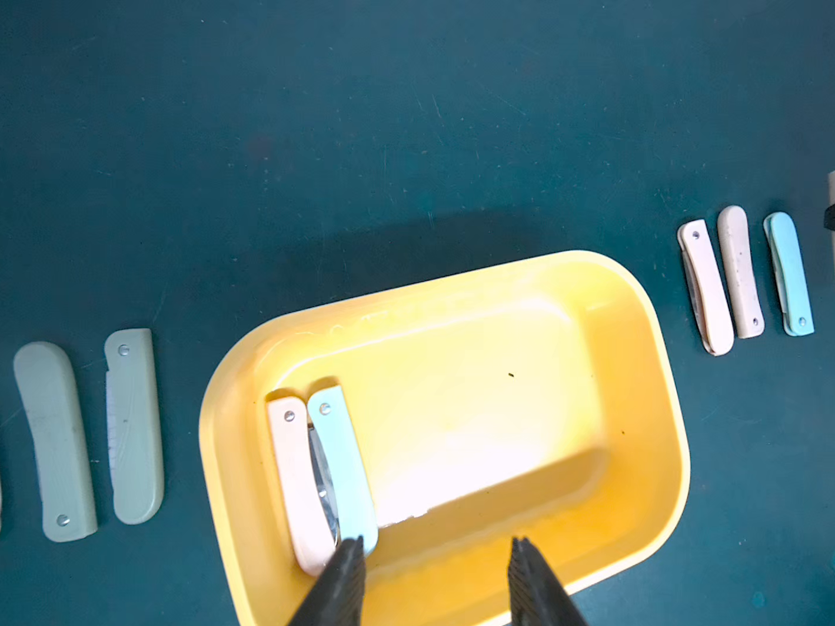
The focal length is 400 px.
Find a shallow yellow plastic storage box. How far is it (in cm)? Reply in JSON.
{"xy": [502, 371], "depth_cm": 26.5}
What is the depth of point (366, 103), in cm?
26.0
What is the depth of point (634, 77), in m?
0.306
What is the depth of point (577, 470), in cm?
26.8
